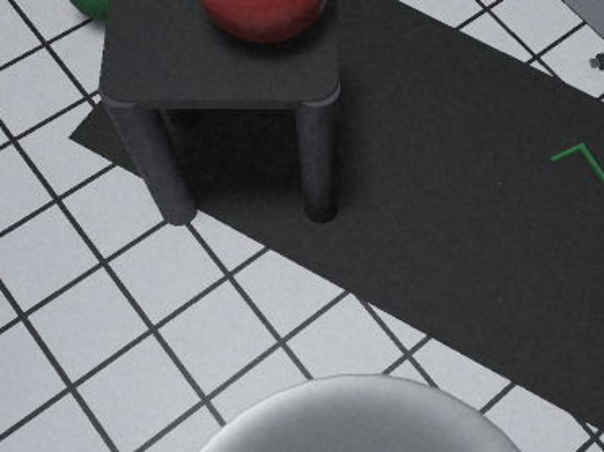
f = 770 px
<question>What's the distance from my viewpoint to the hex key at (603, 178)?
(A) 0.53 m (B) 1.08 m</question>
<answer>(A)</answer>
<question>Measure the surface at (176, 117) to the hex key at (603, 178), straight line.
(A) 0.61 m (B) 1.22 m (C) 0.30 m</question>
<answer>(C)</answer>
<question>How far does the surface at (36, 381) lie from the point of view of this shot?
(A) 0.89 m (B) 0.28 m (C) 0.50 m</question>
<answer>(C)</answer>
